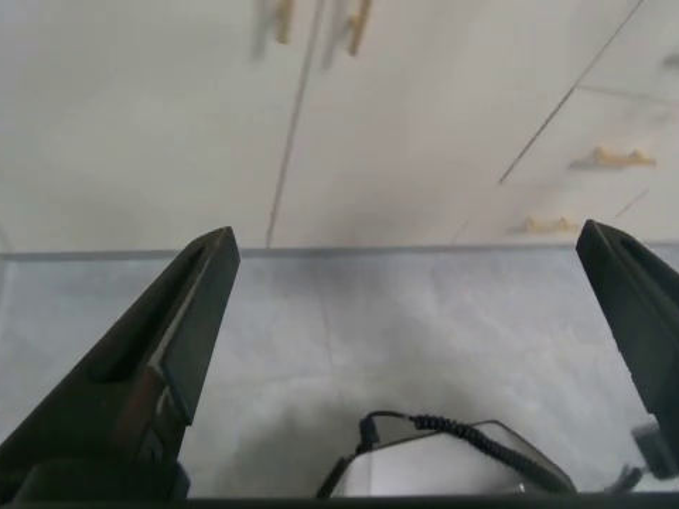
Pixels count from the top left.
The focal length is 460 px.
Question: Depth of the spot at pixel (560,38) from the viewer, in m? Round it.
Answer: Approximately 0.57 m.

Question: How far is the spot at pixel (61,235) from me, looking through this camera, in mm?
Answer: Depth: 730 mm.

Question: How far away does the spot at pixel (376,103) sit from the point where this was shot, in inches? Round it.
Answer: Maybe 25 in.

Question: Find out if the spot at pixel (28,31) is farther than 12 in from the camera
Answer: yes

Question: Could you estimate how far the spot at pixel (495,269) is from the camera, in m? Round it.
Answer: Roughly 1.14 m from the viewpoint.

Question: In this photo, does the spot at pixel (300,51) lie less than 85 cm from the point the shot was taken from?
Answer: yes

